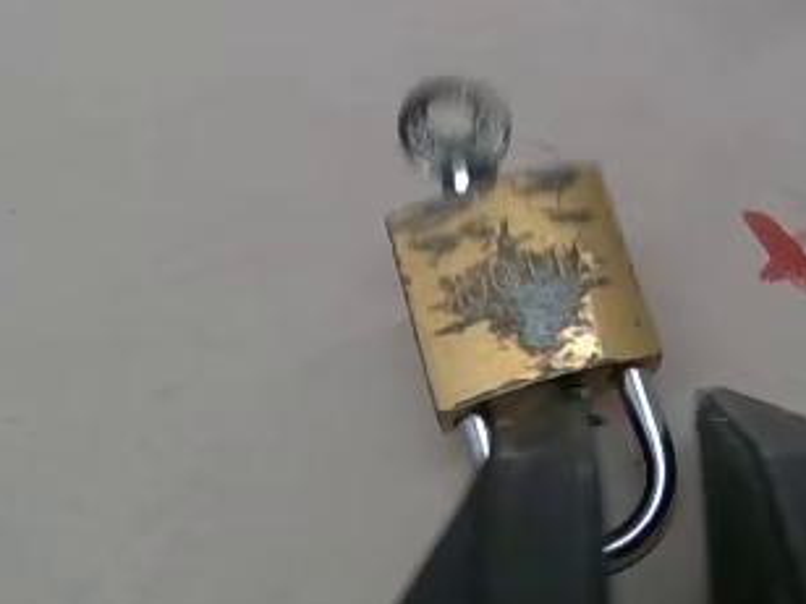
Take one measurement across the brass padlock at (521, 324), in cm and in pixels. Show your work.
True span ~ 2.5 cm
Endpoints: (422, 353), (640, 290)
Span in pixels = sqrt((640 - 422)**2 + (353 - 290)**2) = 227 px
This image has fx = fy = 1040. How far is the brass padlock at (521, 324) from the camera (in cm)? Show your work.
Distance = focal length * true span / span in pixels = 1040 * 2.5 / 227 = 11.5 cm
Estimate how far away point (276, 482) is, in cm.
11.7
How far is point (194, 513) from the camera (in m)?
0.115
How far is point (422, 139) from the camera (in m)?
0.149
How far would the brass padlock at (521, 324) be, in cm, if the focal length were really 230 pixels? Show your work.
Distance = focal length * true span / span in pixels = 230 * 2.5 / 227 = 2.5 cm
